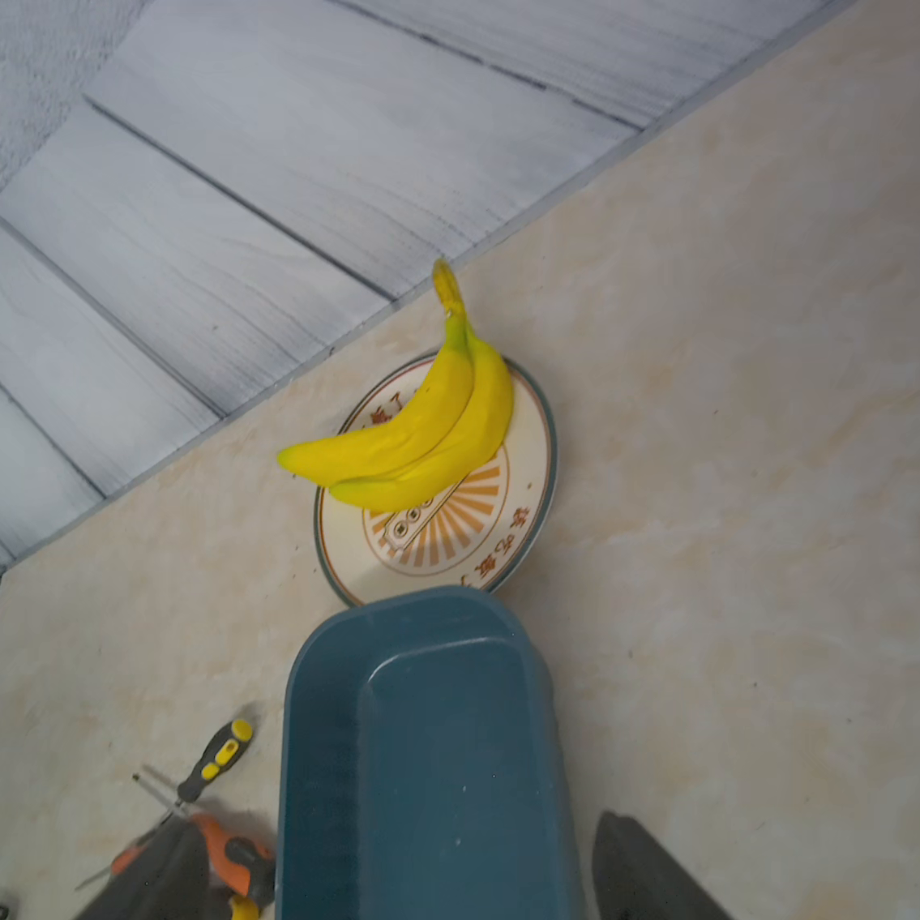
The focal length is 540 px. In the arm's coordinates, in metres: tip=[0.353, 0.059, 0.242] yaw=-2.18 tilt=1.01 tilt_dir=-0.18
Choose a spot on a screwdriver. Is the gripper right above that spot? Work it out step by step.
Screwdriver: at (243, 862)
Spot straight below the gripper: (661, 794)
Gap right in the image ≈ -0.272 m
Gap up in the image ≈ -0.047 m
Image right, in the arm's axes = (cos(yaw), sin(yaw)) = (cos(-2.18), sin(-2.18)) = (-0.572, -0.820)
Image up, in the arm's axes = (-sin(yaw), cos(yaw)) = (0.820, -0.572)
Move = gap right × image right + gap up × image up = -0.272 × (-0.572, -0.820) + (-0.047) × (0.820, -0.572) = (0.117, 0.250) m
New position = tip + move = (0.353, 0.059) + (0.117, 0.250) = (0.470, 0.309) m
Distance to move = √(0.117² + 0.250²) = 0.276 m
Lined up (within 0.02 m)? 0.276 ≥ 0.02, so no
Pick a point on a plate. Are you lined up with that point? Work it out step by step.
Plate: at (464, 538)
Spot straight below the gripper: (661, 794)
Gap right in the image ≈ -0.100 m
Gap up in the image ≈ 0.145 m
Image right, in the arm's axes = (cos(yaw), sin(yaw)) = (cos(-2.18), sin(-2.18)) = (-0.572, -0.820)
Image up, in the arm's axes = (-sin(yaw), cos(yaw)) = (0.820, -0.572)
Move = gap right × image right + gap up × image up = -0.100 × (-0.572, -0.820) + 0.145 × (0.820, -0.572) = (0.176, -0.001) m
New position = tip + move = (0.353, 0.059) + (0.176, -0.001) = (0.529, 0.058) m
Distance to move = √(0.176² + (-0.001)²) = 0.176 m
Lined up (within 0.02 m)? 0.176 ≥ 0.02, so no
